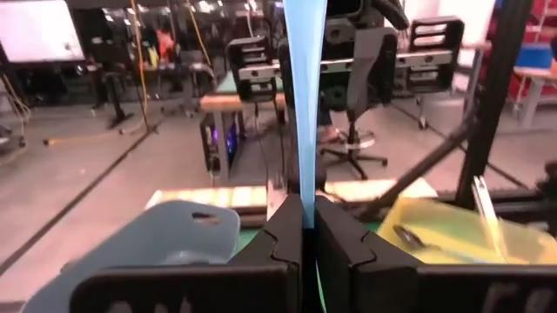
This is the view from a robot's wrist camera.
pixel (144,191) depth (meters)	2.34
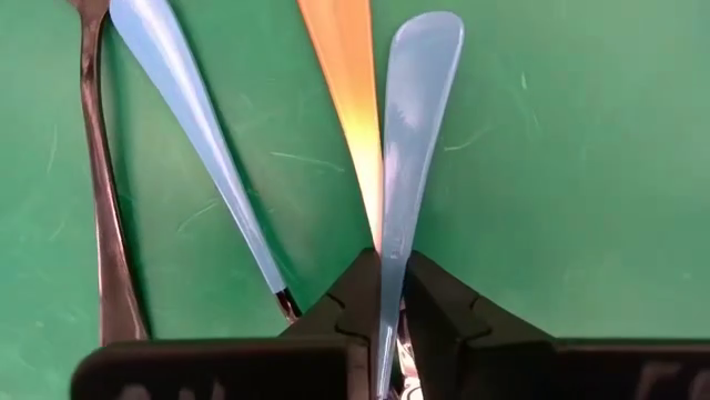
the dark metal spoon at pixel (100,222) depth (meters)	0.10
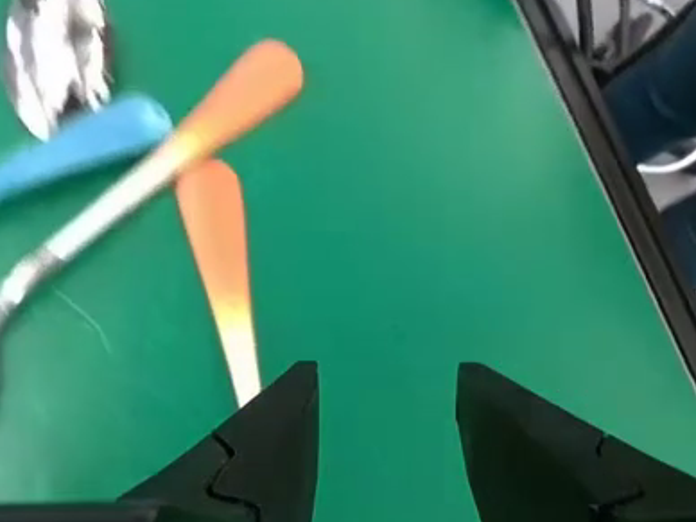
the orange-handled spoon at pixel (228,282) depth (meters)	0.18
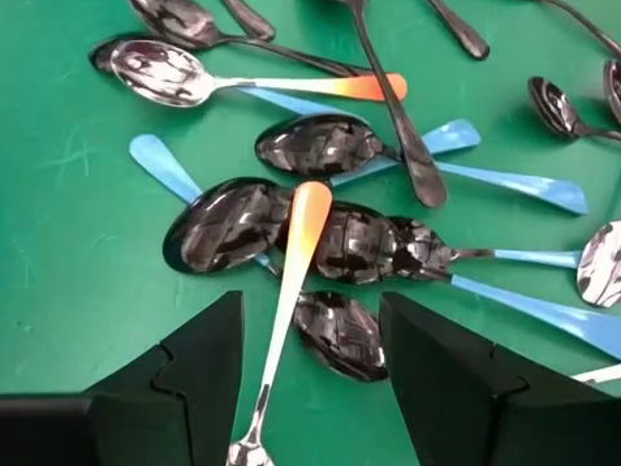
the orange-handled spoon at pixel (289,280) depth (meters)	0.20
